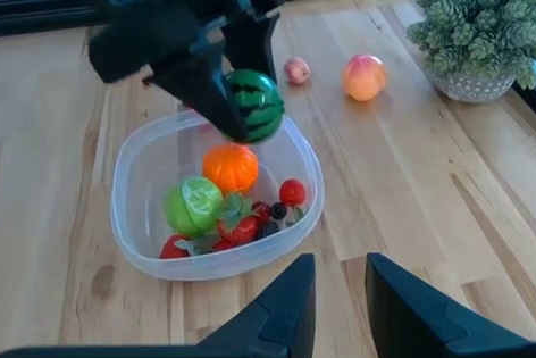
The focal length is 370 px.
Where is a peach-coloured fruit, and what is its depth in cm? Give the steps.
Position in the image: (363, 77)
Edge pixels: (364, 53), (364, 101)
Size in pixels = 101 − 53 = 48 px
True size ≈ 5.3 cm
Depth = focal length × true size / size in pixels = 370 × 5.3 / 48 = 40.9 cm
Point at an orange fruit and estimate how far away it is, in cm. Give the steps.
Position in the image: (231, 167)
Edge pixels: (202, 170), (258, 170)
Size in pixels = 258 − 202 = 56 px
True size ≈ 4.8 cm
Depth = focal length × true size / size in pixels = 370 × 4.8 / 56 = 31.7 cm
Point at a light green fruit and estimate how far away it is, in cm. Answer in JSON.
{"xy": [192, 207], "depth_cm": 29.2}
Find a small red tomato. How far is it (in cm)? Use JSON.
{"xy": [293, 192], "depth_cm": 33.1}
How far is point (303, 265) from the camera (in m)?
0.097
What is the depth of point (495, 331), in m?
0.062
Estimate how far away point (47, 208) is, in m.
0.353
